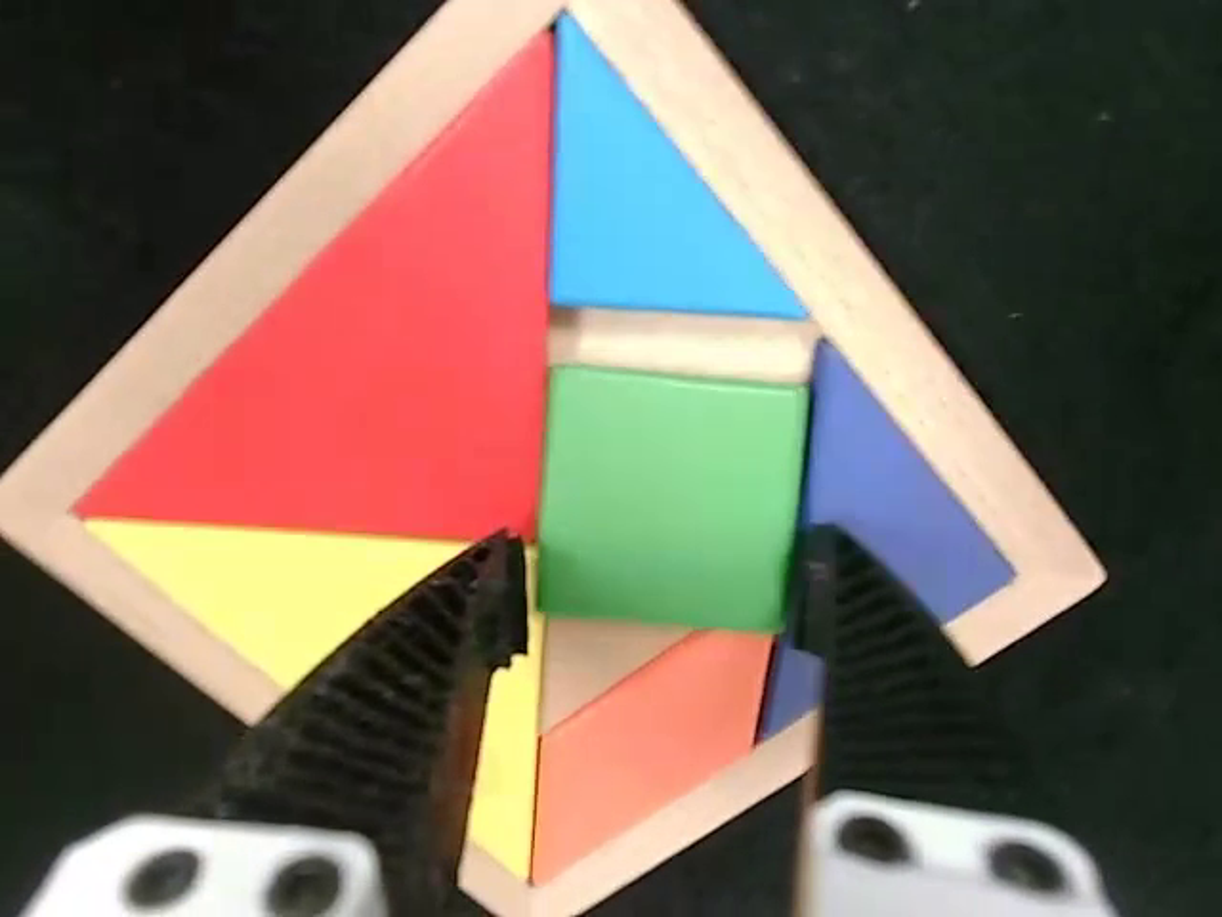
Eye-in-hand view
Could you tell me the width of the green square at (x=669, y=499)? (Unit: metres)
0.038 metres
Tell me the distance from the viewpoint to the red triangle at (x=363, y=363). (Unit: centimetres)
12.3 centimetres
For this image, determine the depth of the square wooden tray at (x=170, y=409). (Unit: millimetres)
126 millimetres
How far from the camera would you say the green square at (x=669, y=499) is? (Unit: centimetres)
12.9 centimetres
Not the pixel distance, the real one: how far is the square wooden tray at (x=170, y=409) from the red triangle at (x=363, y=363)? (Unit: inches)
1.1 inches
